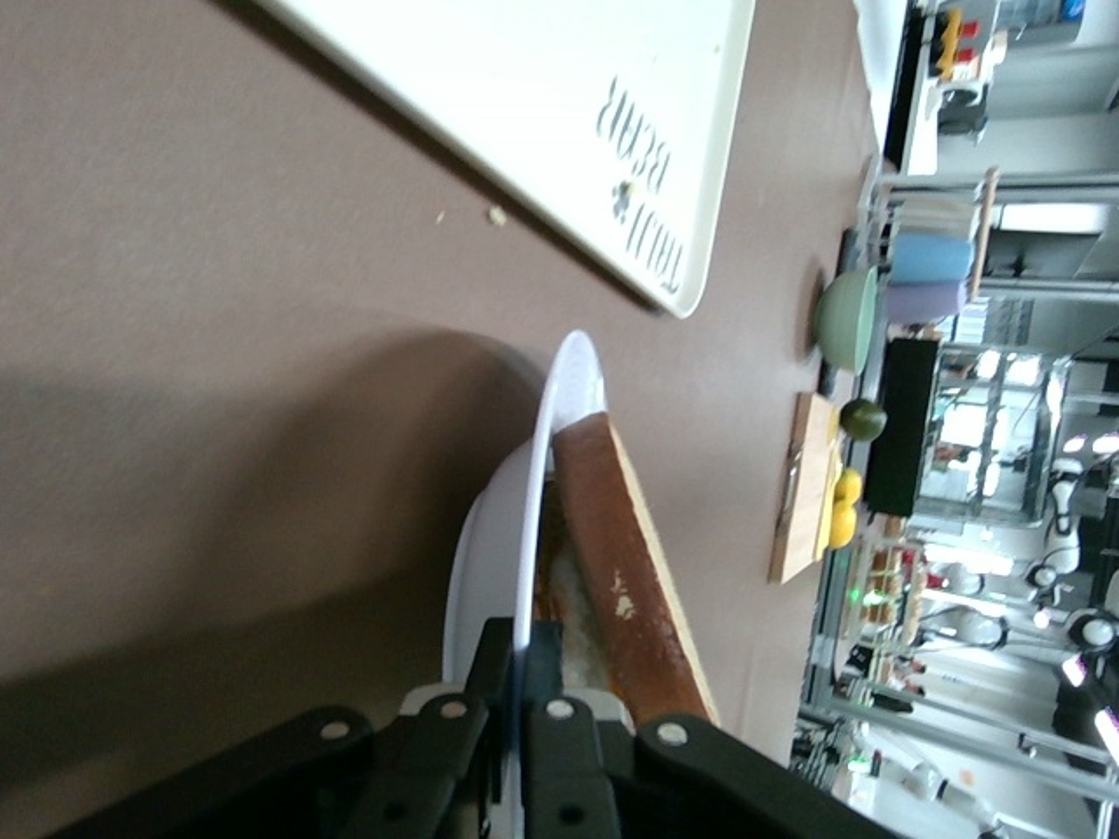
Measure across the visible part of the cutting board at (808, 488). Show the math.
True span ≈ 23.4 cm
Edge pixels: (794, 574), (823, 398)
Span in pixels = √((823 - 794)² + (574 - 398)²) = 178 px
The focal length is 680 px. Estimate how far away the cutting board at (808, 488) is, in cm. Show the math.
Depth = focal length × true span / span in pixels = 680 × 23.4 / 178 = 89.4 cm
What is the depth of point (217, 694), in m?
0.173
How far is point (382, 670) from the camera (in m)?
0.225
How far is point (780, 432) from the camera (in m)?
0.755
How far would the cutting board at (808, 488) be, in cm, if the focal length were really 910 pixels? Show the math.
Depth = focal length × true span / span in pixels = 910 × 23.4 / 178 = 119.6 cm
